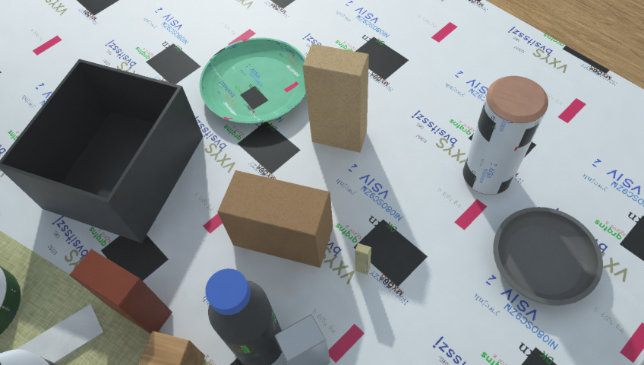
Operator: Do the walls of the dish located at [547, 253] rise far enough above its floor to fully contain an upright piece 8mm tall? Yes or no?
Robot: yes
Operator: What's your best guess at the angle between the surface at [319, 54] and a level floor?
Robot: 0 degrees
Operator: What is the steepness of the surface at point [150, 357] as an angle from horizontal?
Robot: 0 degrees
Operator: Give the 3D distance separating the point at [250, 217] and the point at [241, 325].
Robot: 118mm
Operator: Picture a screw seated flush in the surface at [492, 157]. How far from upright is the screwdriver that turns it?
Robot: 90 degrees
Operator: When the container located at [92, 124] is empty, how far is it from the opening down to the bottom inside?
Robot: 86mm
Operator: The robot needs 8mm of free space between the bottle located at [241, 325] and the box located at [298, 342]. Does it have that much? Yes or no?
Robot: no
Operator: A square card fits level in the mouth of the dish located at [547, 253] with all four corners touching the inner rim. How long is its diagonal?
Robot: 92mm
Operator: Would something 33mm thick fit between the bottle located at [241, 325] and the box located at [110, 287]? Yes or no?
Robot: yes
